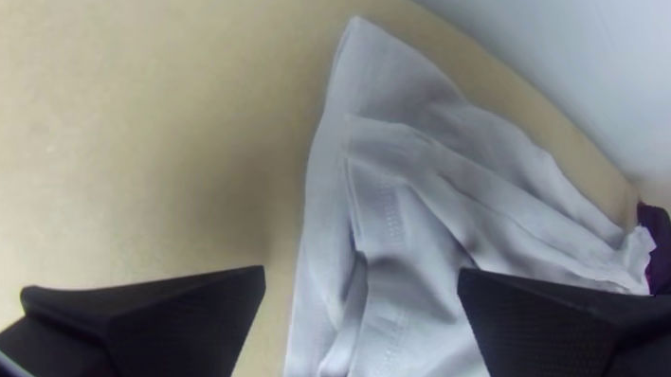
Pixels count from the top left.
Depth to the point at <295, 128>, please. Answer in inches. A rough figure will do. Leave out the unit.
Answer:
6
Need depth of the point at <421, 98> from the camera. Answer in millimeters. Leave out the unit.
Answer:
165
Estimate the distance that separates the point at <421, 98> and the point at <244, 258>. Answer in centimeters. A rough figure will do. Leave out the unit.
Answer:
12
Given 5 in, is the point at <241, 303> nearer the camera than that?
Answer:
Yes
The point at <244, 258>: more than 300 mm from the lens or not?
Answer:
No
